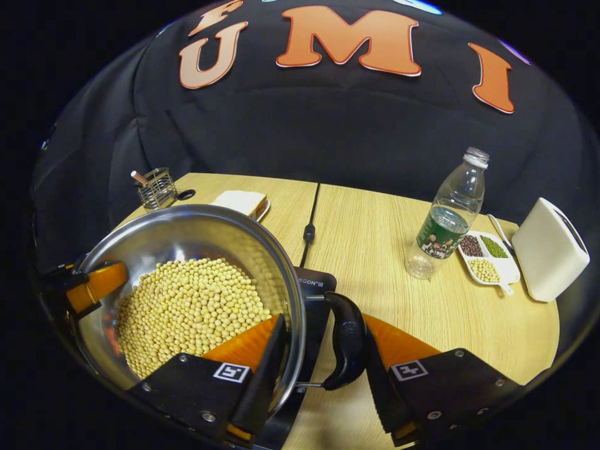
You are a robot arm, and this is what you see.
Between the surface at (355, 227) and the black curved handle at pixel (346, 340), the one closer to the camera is the black curved handle at pixel (346, 340).
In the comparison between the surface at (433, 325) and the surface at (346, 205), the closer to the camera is the surface at (433, 325).
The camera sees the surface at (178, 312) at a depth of 6.6 inches.
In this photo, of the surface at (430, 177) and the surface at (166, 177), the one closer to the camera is the surface at (166, 177).
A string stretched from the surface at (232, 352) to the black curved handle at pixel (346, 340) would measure 2.7 inches.
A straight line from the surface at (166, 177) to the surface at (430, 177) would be 26.3 inches long.
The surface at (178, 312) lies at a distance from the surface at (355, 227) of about 12.6 inches.
